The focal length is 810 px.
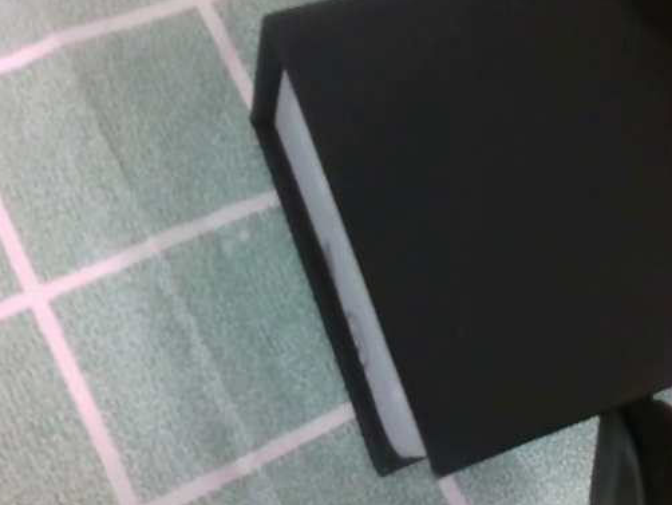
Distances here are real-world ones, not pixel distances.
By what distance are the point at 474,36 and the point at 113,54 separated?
7.8 cm

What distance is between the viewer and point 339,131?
120 mm

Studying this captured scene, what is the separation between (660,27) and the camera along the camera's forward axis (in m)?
0.131

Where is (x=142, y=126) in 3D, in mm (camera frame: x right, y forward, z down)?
(-38, 164, -25)

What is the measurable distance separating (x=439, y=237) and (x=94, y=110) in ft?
0.272

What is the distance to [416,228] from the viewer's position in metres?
0.116

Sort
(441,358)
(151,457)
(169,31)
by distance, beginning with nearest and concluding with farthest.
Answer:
(441,358) → (151,457) → (169,31)

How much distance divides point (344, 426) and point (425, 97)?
6.4 centimetres

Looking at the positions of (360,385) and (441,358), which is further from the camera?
(360,385)

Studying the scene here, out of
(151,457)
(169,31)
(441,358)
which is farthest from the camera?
(169,31)

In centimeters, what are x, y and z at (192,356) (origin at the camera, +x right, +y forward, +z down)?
(-2.7, 15.1, 1.9)

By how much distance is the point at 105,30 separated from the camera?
169mm

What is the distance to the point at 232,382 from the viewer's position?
150 millimetres

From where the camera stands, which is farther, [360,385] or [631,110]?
[360,385]

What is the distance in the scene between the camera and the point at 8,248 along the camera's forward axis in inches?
5.98

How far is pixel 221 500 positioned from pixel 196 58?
8.9cm

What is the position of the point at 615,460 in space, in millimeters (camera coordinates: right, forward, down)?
(36, 103, 27)

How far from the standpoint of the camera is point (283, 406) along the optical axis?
0.150 metres

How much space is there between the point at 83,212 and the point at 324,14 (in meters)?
0.062

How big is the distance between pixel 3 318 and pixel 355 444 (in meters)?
0.068

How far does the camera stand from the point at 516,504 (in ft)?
0.494

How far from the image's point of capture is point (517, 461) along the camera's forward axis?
0.153 metres
